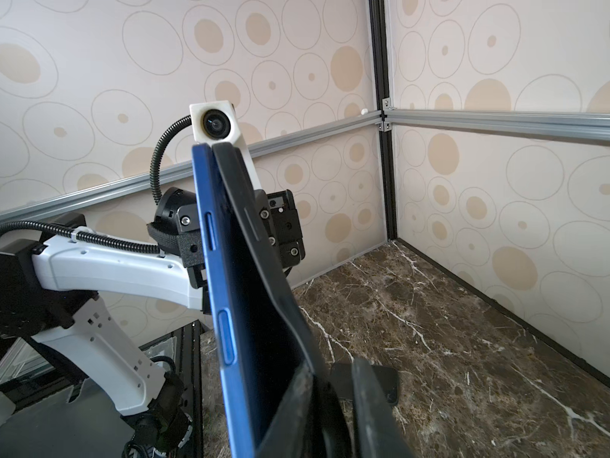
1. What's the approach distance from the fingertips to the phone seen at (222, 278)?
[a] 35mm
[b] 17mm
[b]
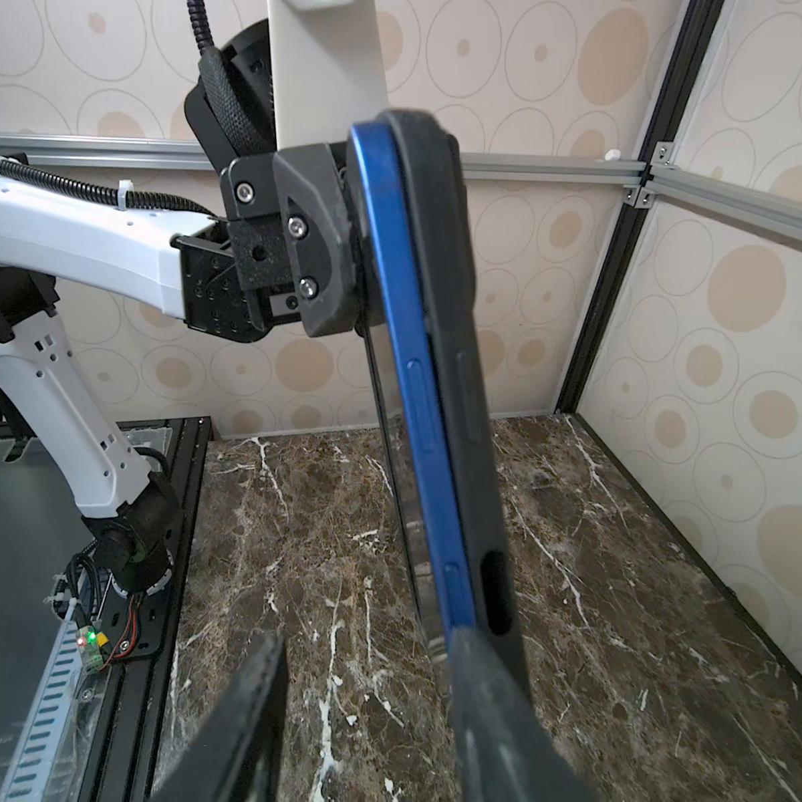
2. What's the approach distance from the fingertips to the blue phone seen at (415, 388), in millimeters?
17mm
